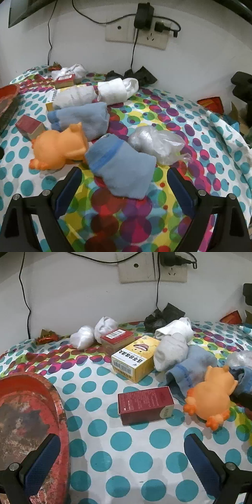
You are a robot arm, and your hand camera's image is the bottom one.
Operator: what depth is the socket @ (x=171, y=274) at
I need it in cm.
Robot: 25.9 centimetres from the camera.
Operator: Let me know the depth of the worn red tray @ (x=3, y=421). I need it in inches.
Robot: The depth is 7.8 inches.
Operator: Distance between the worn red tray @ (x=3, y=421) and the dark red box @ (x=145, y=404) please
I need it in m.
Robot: Somewhere around 0.247 metres.
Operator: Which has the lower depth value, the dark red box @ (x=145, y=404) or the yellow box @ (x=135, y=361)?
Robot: The dark red box is closest.
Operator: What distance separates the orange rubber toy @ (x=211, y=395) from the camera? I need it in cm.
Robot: Around 13.6 centimetres.
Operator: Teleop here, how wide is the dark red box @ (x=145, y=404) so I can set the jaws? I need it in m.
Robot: roughly 0.038 metres
